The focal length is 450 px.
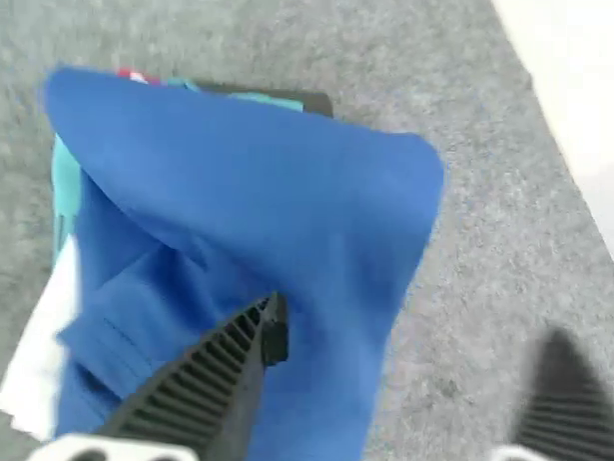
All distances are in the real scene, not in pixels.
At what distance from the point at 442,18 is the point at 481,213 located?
166 mm

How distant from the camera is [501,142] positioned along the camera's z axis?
364 millimetres

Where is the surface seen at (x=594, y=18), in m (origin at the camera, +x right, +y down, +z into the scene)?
(0.219, -0.162, 0.337)

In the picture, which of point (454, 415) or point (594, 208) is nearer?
point (454, 415)

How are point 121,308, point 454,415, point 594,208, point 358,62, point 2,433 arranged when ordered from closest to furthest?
point 121,308
point 2,433
point 454,415
point 358,62
point 594,208

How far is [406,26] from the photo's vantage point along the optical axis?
1.177 ft

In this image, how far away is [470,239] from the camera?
13.21 inches

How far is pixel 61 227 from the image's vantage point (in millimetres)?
230

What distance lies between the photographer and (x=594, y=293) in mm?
360

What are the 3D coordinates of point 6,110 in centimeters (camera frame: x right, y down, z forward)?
(-16.8, -6.7, 25.8)

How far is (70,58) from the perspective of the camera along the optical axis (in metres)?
0.276

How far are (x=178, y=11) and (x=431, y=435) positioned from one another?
1.069 feet

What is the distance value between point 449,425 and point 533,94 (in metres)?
0.282

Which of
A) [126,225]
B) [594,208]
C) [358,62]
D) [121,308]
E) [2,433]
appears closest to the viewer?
[121,308]

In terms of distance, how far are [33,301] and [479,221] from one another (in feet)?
0.974

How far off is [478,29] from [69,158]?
334mm

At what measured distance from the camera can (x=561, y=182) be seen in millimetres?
374

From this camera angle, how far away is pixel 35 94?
10.43 inches

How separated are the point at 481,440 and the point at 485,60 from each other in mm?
297

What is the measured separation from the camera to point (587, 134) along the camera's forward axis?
1.211 ft

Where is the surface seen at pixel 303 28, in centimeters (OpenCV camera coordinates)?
(-0.3, -14.7, 33.0)

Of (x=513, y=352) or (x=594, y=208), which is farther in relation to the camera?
(x=594, y=208)

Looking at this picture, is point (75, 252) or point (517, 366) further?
point (517, 366)
